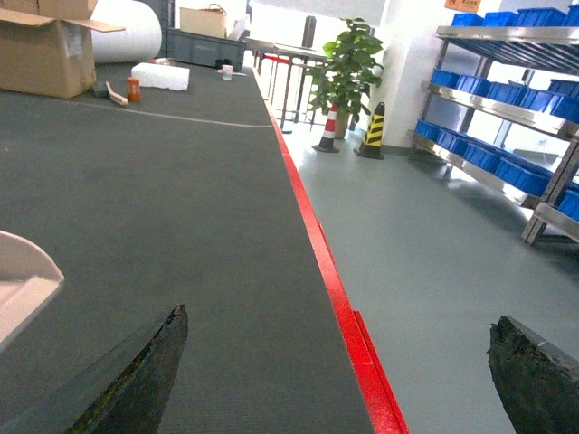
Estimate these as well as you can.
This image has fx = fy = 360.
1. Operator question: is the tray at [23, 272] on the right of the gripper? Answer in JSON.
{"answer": false}
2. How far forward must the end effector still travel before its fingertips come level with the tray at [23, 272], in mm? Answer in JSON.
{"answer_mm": 118}
